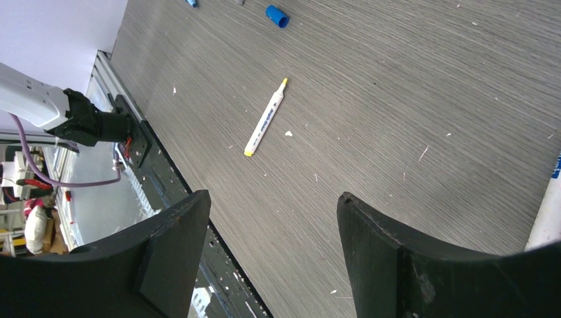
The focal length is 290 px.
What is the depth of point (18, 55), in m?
0.678
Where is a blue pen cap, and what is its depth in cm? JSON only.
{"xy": [275, 14], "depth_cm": 34.8}
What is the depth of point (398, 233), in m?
0.088
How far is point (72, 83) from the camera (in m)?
0.789
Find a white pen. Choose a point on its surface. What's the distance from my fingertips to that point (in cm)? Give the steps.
Where the fingertips would meet: pixel (271, 197), depth ≈ 14.9 cm
White pen: pixel (277, 97), depth ≈ 35.3 cm
Forward = object depth − fingertip depth = 35.3 − 14.9 = 20.4 cm
Right of the fingertips ≈ 0.4 cm
Down from the fingertips ≈ -9.8 cm
Straight-line distance = √(forward² + right² + down²) = √(20.4² + 0.4² + (-9.8)²) = 22.6 cm
